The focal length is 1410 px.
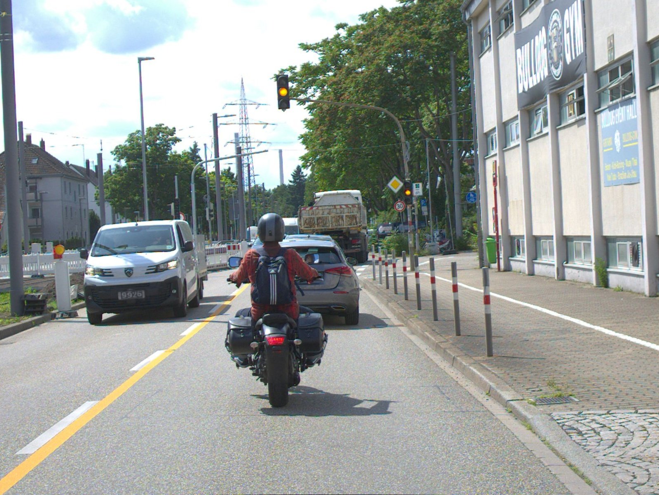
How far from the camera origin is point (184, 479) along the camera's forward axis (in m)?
8.63

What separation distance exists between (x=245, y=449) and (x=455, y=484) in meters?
2.02

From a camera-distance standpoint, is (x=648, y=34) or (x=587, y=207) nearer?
(x=648, y=34)

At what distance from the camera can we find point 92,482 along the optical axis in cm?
852

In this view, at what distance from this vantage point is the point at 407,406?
1200cm

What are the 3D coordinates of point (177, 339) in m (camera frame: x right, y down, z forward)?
(-2.28, 1.37, 21.13)

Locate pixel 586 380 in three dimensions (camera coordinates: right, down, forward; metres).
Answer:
(2.32, 1.19, 12.77)

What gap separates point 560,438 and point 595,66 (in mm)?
19068

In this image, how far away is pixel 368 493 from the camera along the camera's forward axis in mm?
8172

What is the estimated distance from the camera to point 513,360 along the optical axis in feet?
49.4

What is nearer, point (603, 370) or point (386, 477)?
point (386, 477)

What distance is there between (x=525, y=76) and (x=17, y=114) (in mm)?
14633

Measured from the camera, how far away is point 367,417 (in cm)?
1139

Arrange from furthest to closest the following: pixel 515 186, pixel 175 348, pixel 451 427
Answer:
pixel 515 186
pixel 175 348
pixel 451 427

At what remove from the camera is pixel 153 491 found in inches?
325

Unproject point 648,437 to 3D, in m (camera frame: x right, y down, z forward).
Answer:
(2.17, 1.29, 9.63)

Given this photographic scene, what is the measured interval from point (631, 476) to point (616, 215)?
1953cm

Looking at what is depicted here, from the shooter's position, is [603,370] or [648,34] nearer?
[603,370]

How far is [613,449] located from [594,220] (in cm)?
2077

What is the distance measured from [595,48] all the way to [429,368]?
1410cm

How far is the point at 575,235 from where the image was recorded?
105 ft

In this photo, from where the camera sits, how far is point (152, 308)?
1046 inches

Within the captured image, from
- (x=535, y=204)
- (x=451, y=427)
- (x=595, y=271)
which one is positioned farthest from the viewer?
(x=535, y=204)
